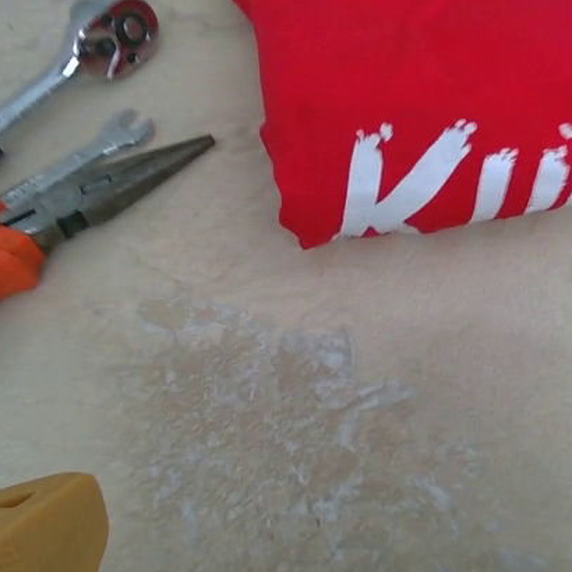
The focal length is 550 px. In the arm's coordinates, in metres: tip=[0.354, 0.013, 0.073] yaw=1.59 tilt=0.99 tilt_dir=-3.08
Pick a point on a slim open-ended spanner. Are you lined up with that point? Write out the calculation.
Slim open-ended spanner: at (85, 158)
Where the gripper would land, going straight down: (382, 533)
Error right in the picture ≈ -0.111 m
Error up in the picture ≈ 0.132 m
Picture right, in the arm's axes = (cos(yaw), sin(yaw)) = (cos(1.59), sin(1.59)) = (-0.019, 1.000)
Picture up, in the arm's axes = (-sin(yaw), cos(yaw)) = (-1.000, -0.019)
Move = error right × picture right + error up × picture up = -0.111 × (-0.019, 1.000) + 0.132 × (-1.000, -0.019) = (-0.130, -0.114) m
Target = tip + move = (0.354, 0.013) + (-0.130, -0.114) = (0.224, -0.101) m
Distance to move = √((-0.130)² + (-0.114)²) = 0.173 m
Lined up (within 0.02 m)? 0.173 ≥ 0.02, so no
